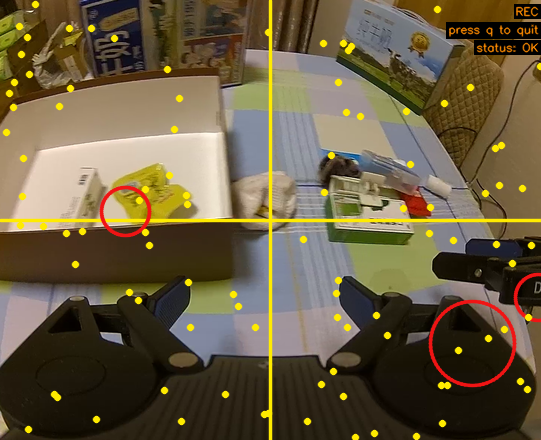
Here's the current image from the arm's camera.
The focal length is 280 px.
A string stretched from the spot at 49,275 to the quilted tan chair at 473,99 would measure 114.9 centimeters.
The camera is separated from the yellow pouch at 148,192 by 31.5 centimeters.
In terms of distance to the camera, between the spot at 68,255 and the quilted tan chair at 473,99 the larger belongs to the quilted tan chair at 473,99.
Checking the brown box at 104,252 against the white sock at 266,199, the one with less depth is the brown box.
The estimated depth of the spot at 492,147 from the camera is 75.8 centimeters.
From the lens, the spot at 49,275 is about 23.1 centimeters away.
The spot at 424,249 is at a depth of 35.6 centimeters.
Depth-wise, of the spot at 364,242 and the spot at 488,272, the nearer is the spot at 488,272.
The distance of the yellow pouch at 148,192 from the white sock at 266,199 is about 14.4 centimeters.
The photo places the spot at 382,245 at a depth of 35.0 centimeters.
